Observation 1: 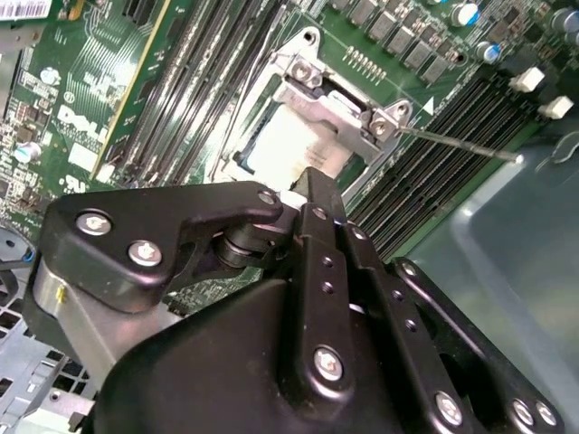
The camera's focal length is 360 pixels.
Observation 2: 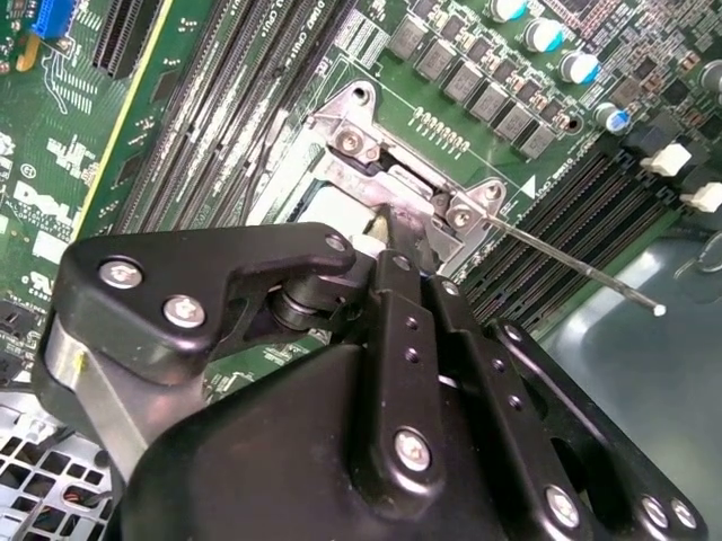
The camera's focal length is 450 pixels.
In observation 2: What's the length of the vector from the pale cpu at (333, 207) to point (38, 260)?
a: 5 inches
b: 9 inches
a

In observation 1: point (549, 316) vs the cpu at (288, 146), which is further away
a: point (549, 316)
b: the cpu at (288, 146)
b

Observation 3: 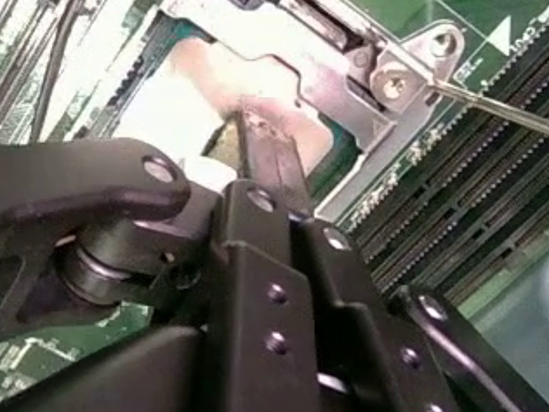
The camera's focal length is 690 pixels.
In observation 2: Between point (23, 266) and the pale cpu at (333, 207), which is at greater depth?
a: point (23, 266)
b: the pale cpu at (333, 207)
a

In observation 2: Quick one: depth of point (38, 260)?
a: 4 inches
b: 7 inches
b

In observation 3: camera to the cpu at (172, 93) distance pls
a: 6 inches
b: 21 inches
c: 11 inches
a

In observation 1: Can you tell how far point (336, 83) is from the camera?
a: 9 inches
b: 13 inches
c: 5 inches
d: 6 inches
d

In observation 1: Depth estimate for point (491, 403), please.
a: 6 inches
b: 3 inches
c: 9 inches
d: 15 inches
b

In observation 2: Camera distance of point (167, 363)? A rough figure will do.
3 inches

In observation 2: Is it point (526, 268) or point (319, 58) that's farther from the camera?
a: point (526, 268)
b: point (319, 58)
a

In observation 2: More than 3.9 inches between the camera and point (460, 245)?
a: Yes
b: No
a

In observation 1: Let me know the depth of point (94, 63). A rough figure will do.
7 inches

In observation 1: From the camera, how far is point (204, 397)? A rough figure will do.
2 inches

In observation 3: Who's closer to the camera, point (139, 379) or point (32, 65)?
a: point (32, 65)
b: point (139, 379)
b

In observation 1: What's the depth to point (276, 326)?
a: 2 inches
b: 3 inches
b

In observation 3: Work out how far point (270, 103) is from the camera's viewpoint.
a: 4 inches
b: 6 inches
b

